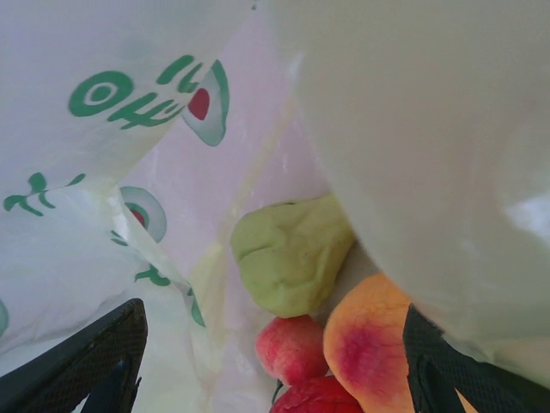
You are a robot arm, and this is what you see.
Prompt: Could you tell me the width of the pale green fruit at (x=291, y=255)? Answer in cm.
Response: 6.7 cm.

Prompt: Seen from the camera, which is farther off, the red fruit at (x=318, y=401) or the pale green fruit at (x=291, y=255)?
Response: The pale green fruit.

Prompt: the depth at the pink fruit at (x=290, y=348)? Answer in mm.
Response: 177 mm.

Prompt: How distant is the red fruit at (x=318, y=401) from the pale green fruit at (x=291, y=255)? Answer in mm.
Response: 67 mm.

